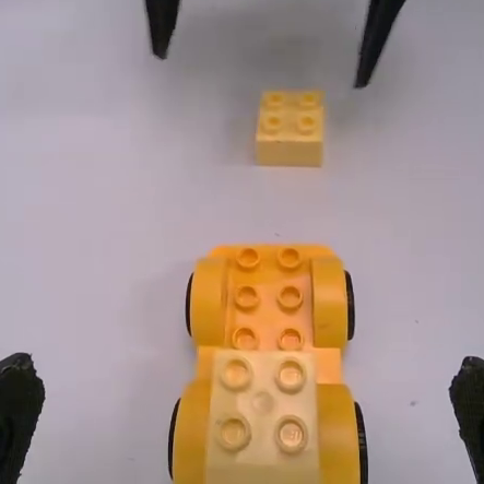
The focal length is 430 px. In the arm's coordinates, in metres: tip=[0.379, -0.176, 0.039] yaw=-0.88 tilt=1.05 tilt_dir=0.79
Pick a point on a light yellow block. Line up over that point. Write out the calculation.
Light yellow block: at (262, 405)
Where the gripper would land: (265, 409)
Offset right in the image ~ -0.001 m
Offset up in the image ~ 0.001 m
Image right, in the arm's axes = (cos(yaw), sin(yaw)) = (cos(-0.88), sin(-0.88)) = (0.637, -0.771)
Image up, in the arm's axes = (-sin(yaw), cos(yaw)) = (0.771, 0.637)
Move = offset right * image right + offset up * image up = -0.001 * (0.637, -0.771) + 0.001 * (0.771, 0.637) = (0.000, 0.001) m
New position = tip + move = (0.379, -0.176) + (0.000, 0.001) = (0.379, -0.175) m
Distance to move = sqrt(0.000**2 + 0.001**2) = 0.001 m
Lined up before moving (within 0.02 m)? 0.001 < 0.02, so yes
